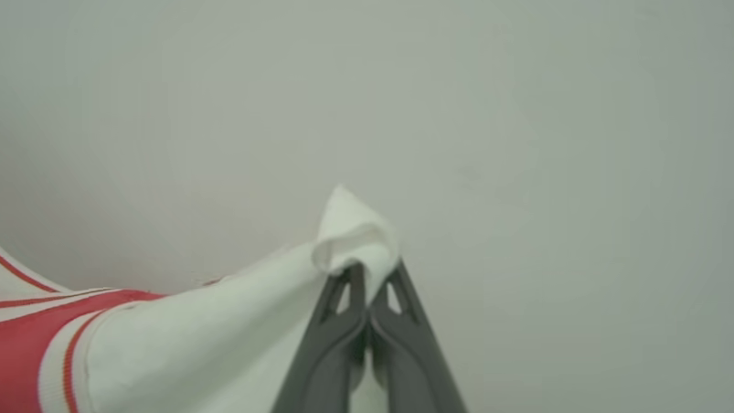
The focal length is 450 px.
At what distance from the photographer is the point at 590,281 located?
11.63 inches

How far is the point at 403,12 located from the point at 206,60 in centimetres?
14.2

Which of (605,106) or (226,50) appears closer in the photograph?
(605,106)

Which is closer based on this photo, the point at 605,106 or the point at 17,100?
the point at 605,106

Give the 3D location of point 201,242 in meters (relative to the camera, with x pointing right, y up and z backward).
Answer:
(-0.129, -0.028, -0.346)

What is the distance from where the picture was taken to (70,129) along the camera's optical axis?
0.346 meters

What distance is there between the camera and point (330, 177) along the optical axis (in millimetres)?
320

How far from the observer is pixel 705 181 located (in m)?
0.272

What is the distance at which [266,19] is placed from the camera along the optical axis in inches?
12.12

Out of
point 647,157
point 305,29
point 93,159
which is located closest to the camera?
point 647,157

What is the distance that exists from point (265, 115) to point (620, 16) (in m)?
0.235

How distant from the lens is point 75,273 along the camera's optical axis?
371mm

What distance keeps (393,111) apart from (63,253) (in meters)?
0.300

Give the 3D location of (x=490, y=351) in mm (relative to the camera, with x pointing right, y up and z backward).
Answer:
(89, -104, -315)

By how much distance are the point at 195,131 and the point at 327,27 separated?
0.122 metres

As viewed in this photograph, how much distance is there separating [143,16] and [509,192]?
0.934 ft

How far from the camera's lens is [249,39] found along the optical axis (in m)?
0.312

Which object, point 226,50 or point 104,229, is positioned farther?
point 104,229

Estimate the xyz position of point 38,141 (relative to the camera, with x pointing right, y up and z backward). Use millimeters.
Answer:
(-263, 53, -353)

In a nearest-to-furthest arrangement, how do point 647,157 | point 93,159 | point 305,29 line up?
point 647,157, point 305,29, point 93,159

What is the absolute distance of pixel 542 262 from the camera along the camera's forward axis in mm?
299

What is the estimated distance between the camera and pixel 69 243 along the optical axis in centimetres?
36.6

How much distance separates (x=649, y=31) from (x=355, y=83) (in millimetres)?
182
